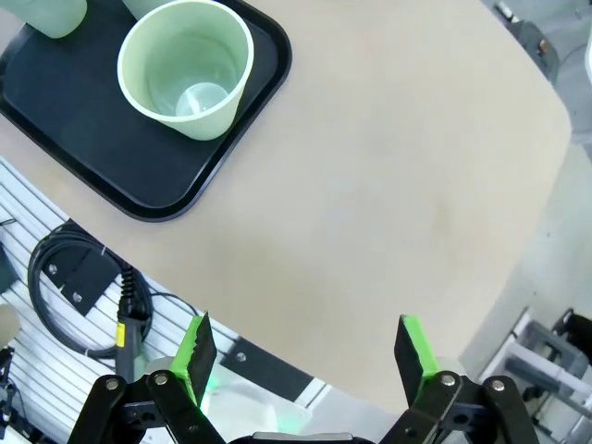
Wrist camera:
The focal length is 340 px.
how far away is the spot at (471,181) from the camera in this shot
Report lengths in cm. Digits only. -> 40
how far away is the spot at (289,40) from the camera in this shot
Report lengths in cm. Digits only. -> 33
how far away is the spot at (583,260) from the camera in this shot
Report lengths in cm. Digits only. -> 166
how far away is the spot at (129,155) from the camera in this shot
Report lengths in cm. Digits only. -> 32
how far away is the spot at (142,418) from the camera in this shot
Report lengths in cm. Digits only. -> 9
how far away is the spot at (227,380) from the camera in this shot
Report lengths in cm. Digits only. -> 52
